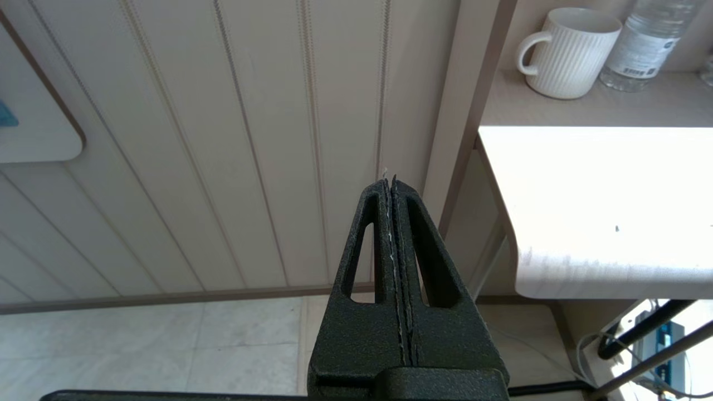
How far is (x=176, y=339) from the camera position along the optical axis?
1134mm

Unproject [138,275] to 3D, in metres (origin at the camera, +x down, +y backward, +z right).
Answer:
(0.214, -1.079, -0.658)

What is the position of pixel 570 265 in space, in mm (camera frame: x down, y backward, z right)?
(64, -375, 216)

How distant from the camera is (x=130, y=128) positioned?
2.298ft

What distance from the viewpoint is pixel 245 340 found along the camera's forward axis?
1.12 meters

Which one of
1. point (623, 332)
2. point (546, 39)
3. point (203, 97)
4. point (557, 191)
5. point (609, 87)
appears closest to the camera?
point (557, 191)

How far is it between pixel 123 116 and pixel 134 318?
797 millimetres

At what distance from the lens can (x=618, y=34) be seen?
19.41 inches

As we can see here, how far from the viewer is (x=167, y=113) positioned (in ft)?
2.23

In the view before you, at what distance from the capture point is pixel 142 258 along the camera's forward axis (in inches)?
40.03

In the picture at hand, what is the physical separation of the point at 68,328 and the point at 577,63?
1541 millimetres

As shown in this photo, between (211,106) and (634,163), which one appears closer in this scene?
(634,163)

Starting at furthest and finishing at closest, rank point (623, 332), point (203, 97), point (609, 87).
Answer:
point (623, 332)
point (203, 97)
point (609, 87)

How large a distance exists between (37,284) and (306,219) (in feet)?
2.92

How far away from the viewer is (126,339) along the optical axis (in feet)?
3.76

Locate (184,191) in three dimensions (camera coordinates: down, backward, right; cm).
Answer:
(-2.8, -83.1, -40.1)

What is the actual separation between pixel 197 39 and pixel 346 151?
1.102 ft

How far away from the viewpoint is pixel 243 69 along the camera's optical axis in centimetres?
62.6

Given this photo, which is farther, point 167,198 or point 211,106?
point 167,198

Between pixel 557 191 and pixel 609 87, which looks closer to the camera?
pixel 557 191

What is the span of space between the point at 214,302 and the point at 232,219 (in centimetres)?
43.9

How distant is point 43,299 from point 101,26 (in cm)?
104.4

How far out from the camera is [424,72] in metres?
0.64
